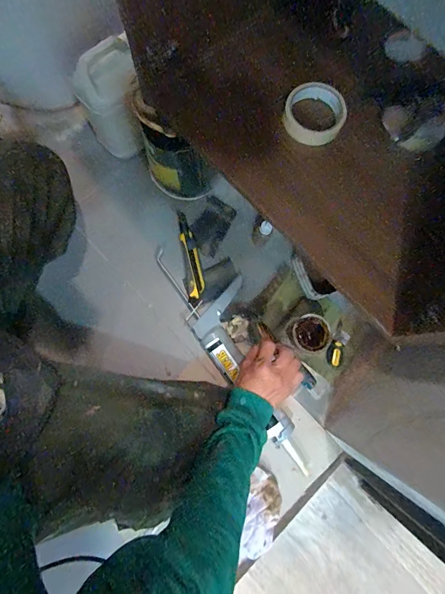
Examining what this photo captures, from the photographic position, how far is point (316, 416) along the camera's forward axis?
0.729 metres

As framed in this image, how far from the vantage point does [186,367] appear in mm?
708

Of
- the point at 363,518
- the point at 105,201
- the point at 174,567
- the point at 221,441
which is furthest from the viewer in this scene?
the point at 105,201

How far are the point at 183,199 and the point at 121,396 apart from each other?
0.435 m

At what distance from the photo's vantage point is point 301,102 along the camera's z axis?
1.789 feet

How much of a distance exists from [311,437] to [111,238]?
573 mm

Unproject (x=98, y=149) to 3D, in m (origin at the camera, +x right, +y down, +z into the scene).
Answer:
(-0.276, -0.328, 0.767)

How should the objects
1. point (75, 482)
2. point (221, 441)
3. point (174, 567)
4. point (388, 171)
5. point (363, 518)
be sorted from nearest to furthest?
point (174, 567)
point (75, 482)
point (221, 441)
point (388, 171)
point (363, 518)

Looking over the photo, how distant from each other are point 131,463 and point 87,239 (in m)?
0.457

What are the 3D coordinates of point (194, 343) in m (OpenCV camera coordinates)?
(-0.055, 0.091, 0.715)

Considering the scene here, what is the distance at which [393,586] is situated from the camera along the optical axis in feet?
2.151

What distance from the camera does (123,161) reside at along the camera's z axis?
77.1 centimetres

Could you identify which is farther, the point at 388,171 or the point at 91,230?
the point at 91,230

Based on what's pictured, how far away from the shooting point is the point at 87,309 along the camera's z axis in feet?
2.380

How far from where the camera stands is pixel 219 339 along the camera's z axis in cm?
68.3

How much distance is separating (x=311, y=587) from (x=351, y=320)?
487 millimetres

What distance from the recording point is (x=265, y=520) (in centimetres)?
66.7

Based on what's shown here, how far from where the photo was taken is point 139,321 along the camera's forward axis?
0.732 m

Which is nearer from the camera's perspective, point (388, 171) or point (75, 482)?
point (75, 482)

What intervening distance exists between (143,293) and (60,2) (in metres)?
0.538

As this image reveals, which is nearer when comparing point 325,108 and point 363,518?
point 325,108

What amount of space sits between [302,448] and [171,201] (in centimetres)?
57.1

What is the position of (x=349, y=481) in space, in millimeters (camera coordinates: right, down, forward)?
(235, 340, 680)
